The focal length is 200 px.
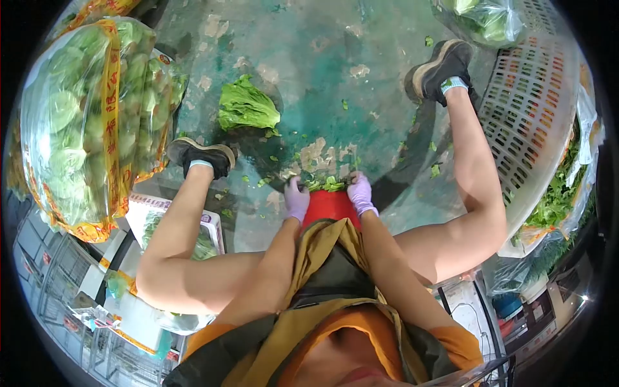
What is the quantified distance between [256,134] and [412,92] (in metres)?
0.463

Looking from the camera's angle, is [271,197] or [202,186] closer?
[202,186]

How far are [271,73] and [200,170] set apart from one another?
0.315 metres

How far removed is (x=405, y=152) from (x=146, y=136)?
0.724 m

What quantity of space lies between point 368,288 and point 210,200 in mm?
626

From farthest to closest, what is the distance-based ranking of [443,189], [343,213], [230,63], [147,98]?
[443,189] → [343,213] → [230,63] → [147,98]

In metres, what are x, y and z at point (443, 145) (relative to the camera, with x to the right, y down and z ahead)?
(0.442, -0.148, 0.537)

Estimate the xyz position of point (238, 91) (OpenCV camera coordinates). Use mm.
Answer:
(-166, -225, 391)

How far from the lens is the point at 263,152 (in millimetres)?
571

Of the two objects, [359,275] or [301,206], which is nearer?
[359,275]

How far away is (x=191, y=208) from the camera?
0.385 meters

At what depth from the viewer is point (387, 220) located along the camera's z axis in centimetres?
73.5

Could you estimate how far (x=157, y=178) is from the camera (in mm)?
610

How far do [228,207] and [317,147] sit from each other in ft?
1.335

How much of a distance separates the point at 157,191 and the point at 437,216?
122.0 cm

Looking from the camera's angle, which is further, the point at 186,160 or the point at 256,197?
the point at 256,197

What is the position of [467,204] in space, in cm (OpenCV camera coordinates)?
(34.3, 3.3, 33.1)

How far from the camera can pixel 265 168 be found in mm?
604

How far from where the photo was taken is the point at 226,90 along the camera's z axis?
1.192 feet

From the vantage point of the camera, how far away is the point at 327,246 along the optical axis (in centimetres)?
41.8

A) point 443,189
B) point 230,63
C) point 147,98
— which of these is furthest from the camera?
point 443,189

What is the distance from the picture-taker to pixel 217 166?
494mm

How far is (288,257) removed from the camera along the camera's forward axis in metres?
0.389
